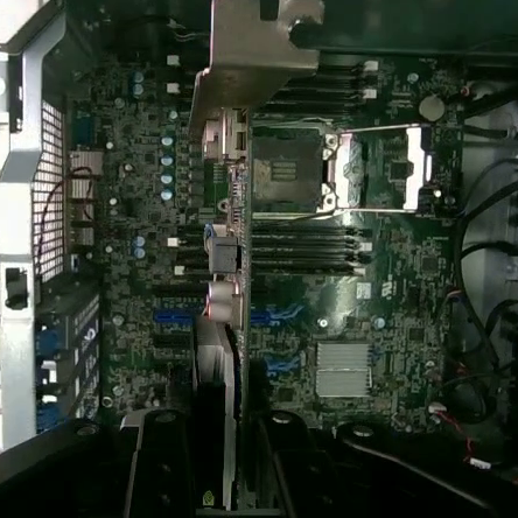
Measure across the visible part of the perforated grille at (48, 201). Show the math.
True size ~ 11.1 cm
Endpoints: (48, 103), (48, 279)
Apparent size = 279 - 103 = 176 px
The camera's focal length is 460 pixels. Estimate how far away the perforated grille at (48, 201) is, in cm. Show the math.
Distance from the camera = focal length * true size / apparent size = 460 * 11.1 / 176 = 29.0 cm
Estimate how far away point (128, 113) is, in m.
0.354
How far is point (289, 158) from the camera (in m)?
0.357
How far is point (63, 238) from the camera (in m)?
0.325
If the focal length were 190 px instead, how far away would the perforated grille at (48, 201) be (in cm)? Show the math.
Distance from the camera = focal length * true size / apparent size = 190 * 11.1 / 176 = 12.0 cm
